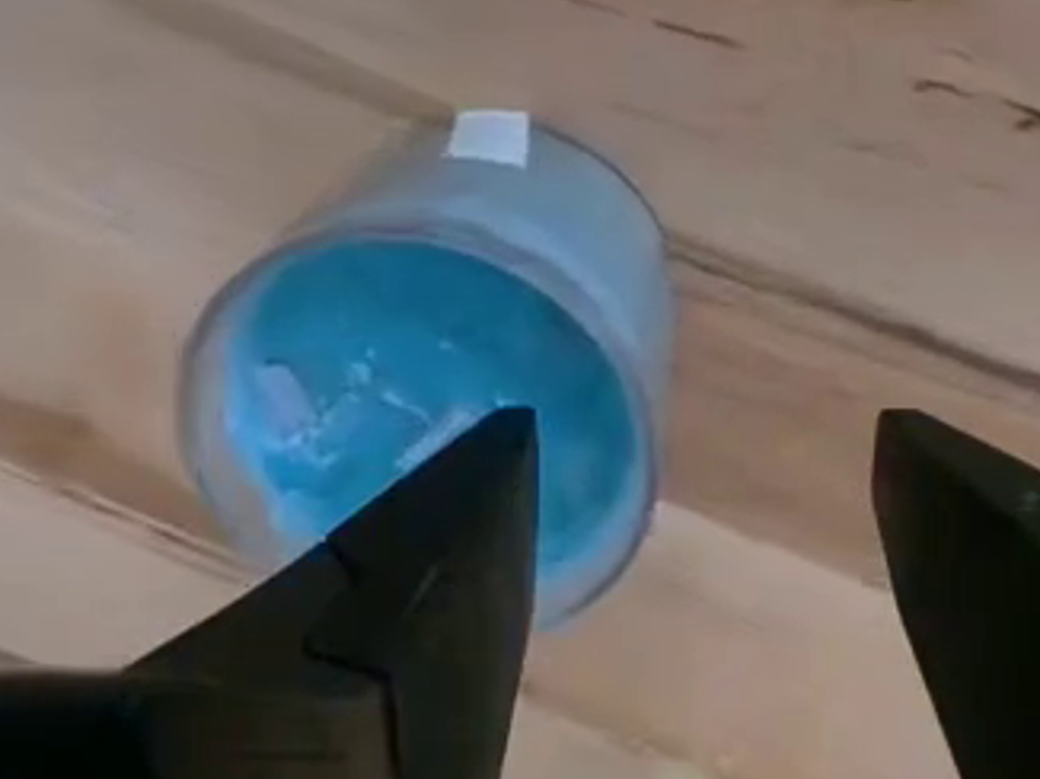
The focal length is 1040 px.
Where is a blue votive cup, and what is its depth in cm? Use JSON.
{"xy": [429, 384], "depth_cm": 11.6}
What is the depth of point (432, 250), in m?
0.110
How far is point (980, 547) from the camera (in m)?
0.081
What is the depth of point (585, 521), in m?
0.118
